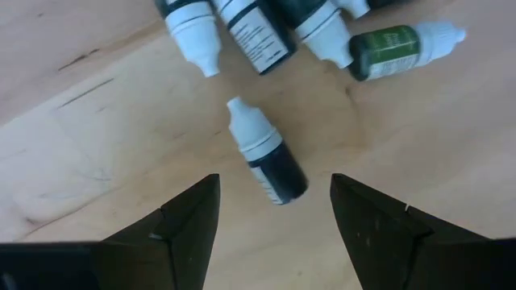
gripper aim correction toward the white cap at column 254, row 130 (m; use signs: + is right and down):
(-0.011, -0.024)
the white cap at column 254, row 130 depth (from camera) (m):
0.104
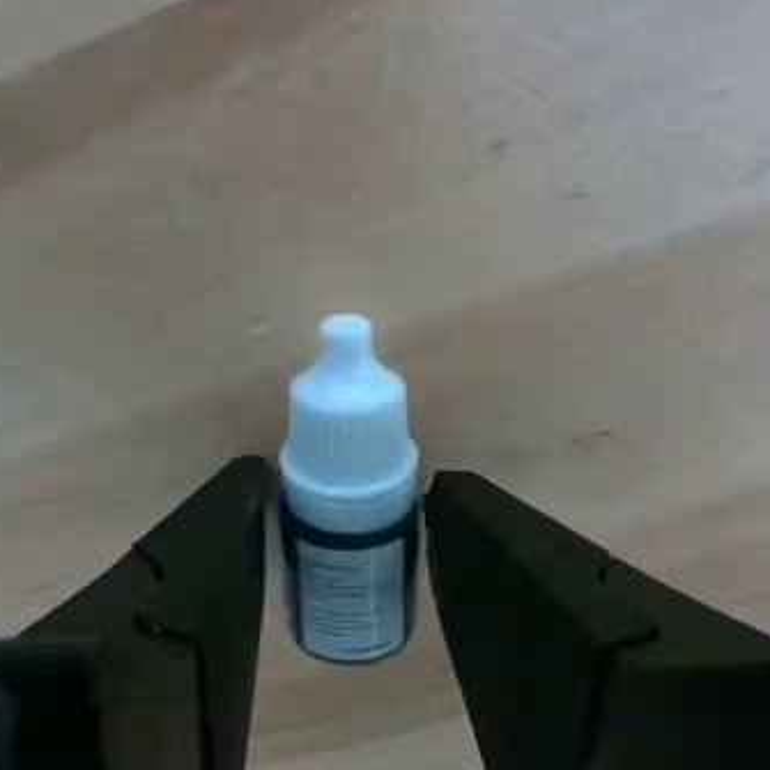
gripper aim correction toward the white cap at column 345, row 412 (m; count right and down as positive):
(-0.003, -0.019)
the white cap at column 345, row 412 depth (from camera) (m):
0.090
